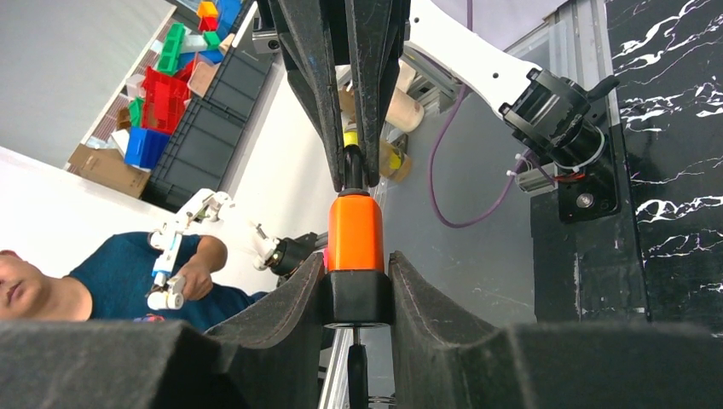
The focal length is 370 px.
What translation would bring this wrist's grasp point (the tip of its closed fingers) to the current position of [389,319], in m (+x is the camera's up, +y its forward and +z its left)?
(-0.017, -0.035, -0.016)

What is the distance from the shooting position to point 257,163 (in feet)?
7.61

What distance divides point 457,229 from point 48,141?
7.804 feet

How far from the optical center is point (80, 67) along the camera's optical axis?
2.20 m

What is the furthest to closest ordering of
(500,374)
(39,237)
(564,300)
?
(39,237), (564,300), (500,374)

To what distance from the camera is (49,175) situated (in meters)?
1.79

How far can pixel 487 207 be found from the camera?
59.7 centimetres

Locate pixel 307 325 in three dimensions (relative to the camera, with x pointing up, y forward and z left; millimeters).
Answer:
(-27, 86, 13)

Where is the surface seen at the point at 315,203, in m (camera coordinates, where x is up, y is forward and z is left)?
(0.034, 2.480, 0.310)

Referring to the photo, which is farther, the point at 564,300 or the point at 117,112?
the point at 117,112

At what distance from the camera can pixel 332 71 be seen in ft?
0.45

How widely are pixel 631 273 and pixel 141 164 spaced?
6.774 feet

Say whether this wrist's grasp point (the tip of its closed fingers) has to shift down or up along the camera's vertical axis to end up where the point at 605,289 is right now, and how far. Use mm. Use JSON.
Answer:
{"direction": "down", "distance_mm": 72}

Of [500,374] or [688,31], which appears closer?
[500,374]

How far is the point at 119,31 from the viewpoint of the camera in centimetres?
237.6

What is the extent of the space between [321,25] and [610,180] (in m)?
0.44

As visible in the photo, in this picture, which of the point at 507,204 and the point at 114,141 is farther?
the point at 114,141

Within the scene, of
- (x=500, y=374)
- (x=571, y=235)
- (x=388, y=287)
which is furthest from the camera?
(x=571, y=235)

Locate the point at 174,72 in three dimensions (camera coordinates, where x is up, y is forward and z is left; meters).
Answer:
(0.841, 2.262, 1.159)

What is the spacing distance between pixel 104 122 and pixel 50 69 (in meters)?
0.40

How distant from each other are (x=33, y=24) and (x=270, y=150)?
1.51m

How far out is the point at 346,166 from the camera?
145 mm

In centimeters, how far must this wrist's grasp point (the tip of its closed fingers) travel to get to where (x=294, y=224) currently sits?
225.5

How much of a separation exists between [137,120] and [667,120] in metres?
2.30

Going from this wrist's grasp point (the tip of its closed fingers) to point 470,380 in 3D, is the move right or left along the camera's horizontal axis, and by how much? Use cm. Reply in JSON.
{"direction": "right", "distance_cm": 2.1}

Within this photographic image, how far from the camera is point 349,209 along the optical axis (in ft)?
0.41

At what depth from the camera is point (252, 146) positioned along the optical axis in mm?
2329
